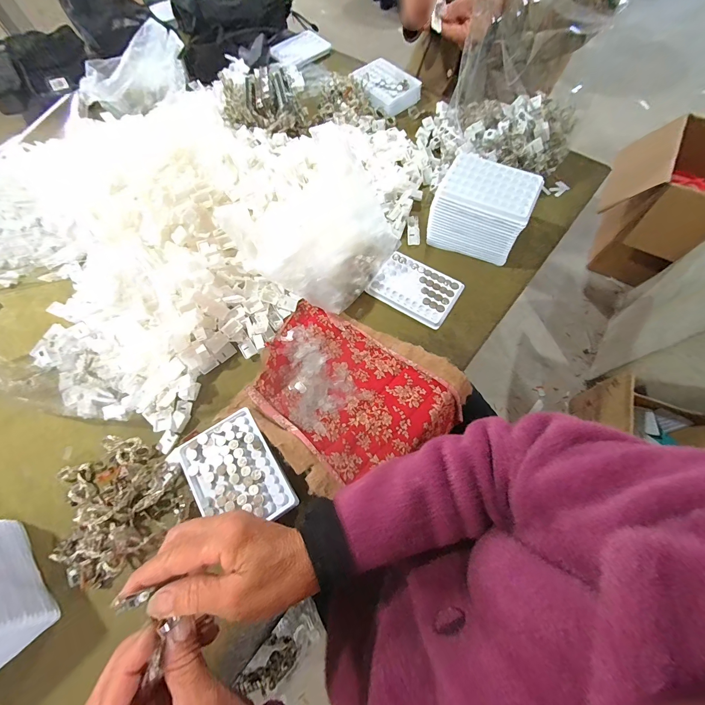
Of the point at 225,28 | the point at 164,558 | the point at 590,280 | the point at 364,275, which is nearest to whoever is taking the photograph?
the point at 164,558

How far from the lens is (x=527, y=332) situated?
1.255 metres

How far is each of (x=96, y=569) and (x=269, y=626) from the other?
0.205 meters

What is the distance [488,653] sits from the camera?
22.2 cm

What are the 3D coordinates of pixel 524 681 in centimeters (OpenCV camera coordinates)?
(10.6, 20.2, 19.2)

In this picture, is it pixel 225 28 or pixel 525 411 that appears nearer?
pixel 225 28

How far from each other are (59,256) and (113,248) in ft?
0.520

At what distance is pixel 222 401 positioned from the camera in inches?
17.18

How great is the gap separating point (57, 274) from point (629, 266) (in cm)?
182.1

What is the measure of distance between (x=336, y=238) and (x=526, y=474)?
360mm

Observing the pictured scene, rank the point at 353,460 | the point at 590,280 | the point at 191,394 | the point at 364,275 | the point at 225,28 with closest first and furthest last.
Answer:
the point at 353,460 → the point at 191,394 → the point at 364,275 → the point at 225,28 → the point at 590,280

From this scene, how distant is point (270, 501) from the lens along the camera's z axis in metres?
0.355

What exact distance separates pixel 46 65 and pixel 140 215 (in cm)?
60.1

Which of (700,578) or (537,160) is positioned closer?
(700,578)

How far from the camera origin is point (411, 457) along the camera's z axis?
321 mm

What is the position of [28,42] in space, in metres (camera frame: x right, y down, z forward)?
(-0.725, -0.693, 0.699)

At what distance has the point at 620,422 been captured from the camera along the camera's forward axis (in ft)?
2.787

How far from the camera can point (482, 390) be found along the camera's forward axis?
116.9 cm

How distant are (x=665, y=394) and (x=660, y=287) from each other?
38.6 cm

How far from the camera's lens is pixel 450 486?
0.288 metres

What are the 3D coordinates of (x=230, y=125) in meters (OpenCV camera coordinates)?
(-0.235, -0.437, 0.604)

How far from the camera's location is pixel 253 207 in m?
0.464

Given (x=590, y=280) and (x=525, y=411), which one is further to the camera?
(x=590, y=280)
